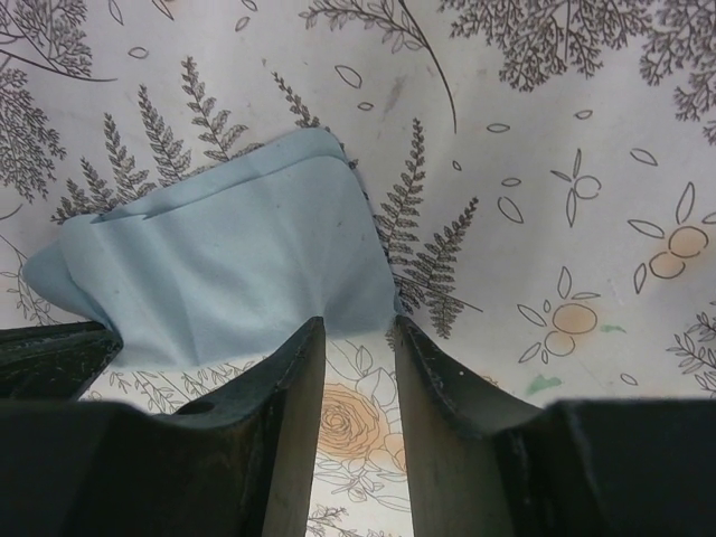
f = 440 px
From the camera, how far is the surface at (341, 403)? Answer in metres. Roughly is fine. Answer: 0.17 m.
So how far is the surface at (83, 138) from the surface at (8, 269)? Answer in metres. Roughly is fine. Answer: 0.08 m.
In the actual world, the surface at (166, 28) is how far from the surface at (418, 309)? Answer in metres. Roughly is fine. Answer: 0.12 m.
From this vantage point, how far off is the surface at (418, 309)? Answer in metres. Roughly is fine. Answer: 0.15 m.
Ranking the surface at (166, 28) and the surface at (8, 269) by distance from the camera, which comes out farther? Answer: The surface at (8, 269).
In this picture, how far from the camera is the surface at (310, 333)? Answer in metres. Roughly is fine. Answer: 0.12 m.
